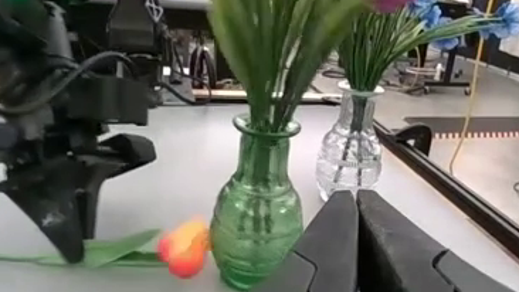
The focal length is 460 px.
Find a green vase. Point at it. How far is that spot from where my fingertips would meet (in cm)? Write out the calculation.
Where the fingertips would meet: pixel (357, 210), depth ≈ 10.9 cm
Green vase: pixel (255, 224), depth ≈ 33.6 cm
Forward = object depth − fingertip depth = 33.6 − 10.9 = 22.7 cm
Right of the fingertips ≈ -5.2 cm
Down from the fingertips ≈ 4.9 cm
Total distance = √(forward² + right² + down²) = √(22.7² + (-5.2)² + 4.9²) = 23.8 cm
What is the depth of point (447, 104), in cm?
477.8
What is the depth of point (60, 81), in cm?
32.5
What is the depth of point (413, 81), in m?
5.351
